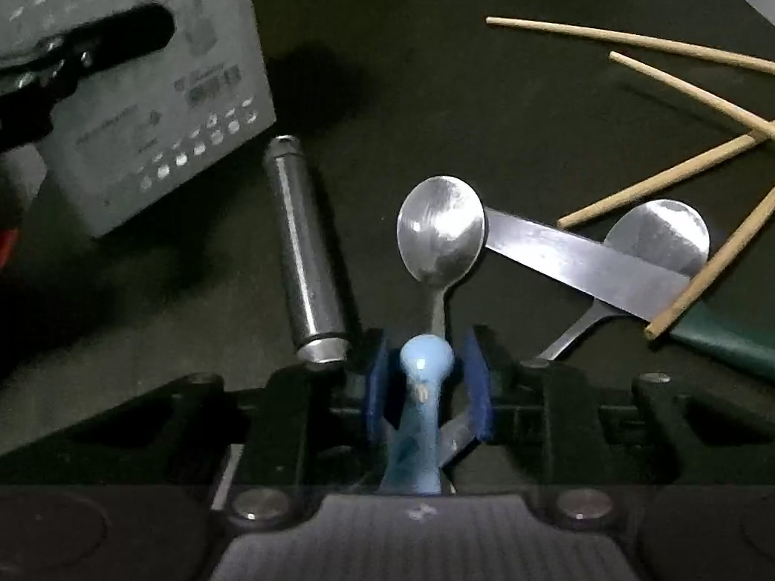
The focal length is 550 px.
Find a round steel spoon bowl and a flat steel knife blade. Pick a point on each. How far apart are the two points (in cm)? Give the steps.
Round steel spoon bowl: pixel (440, 228), depth ≈ 20.2 cm
Flat steel knife blade: pixel (580, 264), depth ≈ 19.2 cm
Gap across the image ≈ 5.1 cm
Depth gap = 20.2 - 19.2 = 1.0 cm
Distance = √(gap across the image² + depth gap²) = √(5.1² + 1.0²) = 5.2 cm
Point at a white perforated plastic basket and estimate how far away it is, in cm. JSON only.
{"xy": [119, 1], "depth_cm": 17.6}
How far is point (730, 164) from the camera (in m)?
0.23
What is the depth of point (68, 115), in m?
0.18
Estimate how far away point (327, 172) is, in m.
0.24
